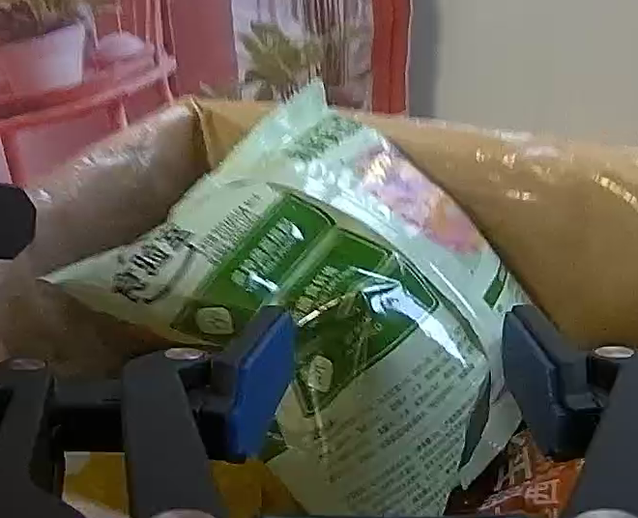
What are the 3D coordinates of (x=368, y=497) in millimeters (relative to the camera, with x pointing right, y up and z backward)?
(14, -72, -209)

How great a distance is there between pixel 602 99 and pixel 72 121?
3.534 feet

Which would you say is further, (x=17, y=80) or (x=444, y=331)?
(x=17, y=80)

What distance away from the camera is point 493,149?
10.89 inches

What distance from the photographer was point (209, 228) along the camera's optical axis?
0.714 ft

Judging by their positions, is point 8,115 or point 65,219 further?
point 8,115

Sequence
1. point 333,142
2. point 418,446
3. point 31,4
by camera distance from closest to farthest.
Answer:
1. point 418,446
2. point 333,142
3. point 31,4

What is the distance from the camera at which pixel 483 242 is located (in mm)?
255

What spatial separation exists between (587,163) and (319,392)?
136 mm

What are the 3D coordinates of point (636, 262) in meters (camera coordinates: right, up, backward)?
(0.119, -0.004, -0.254)

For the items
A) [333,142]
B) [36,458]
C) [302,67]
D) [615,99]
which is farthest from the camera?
[615,99]

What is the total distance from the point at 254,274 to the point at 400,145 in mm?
108

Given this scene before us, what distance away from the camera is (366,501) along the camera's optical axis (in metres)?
0.209

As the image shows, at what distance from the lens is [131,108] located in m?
1.102

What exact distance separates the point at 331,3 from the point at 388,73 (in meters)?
0.211

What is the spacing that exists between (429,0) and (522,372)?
1521 mm

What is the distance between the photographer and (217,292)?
209 mm

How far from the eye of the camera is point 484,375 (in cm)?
21.9

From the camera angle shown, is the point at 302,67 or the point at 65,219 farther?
the point at 302,67

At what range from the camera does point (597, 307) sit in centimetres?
27.0

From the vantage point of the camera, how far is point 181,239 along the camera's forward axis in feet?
0.706

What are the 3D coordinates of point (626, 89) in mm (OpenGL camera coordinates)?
(656, 350, -1406)

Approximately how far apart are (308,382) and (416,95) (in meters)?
1.448
